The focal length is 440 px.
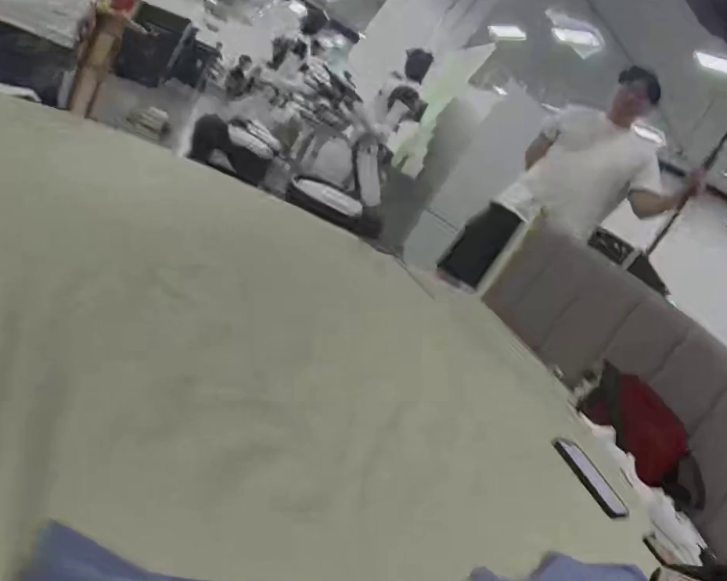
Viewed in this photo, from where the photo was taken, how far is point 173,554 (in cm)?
17.4

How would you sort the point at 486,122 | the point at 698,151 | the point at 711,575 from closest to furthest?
the point at 711,575, the point at 486,122, the point at 698,151

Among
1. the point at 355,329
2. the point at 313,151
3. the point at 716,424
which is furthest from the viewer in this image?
the point at 313,151

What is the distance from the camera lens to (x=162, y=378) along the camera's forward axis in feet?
0.940

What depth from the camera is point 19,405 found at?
0.195 metres

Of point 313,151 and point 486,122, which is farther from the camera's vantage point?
point 313,151

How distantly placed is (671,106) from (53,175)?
8.942m

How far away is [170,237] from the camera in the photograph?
1.682 feet

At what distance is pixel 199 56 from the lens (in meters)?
6.368

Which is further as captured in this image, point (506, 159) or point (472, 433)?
point (506, 159)

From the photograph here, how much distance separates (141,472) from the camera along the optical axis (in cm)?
20.7

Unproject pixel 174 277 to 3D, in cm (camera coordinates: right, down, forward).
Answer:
(-18.9, -1.9, 42.9)

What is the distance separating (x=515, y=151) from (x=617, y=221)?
373.0 cm

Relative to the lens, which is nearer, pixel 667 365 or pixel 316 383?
pixel 316 383

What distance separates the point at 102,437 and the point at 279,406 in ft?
0.483

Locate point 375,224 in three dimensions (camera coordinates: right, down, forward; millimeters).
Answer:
(78, -472, 3147)

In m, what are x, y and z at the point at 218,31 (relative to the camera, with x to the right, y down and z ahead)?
(-2.272, -4.197, 6.235)

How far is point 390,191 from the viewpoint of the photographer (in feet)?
12.776

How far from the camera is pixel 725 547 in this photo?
0.587 meters

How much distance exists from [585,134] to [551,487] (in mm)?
1644

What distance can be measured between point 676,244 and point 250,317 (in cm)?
710.5

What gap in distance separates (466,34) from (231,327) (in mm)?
6394

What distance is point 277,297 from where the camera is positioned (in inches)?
20.70
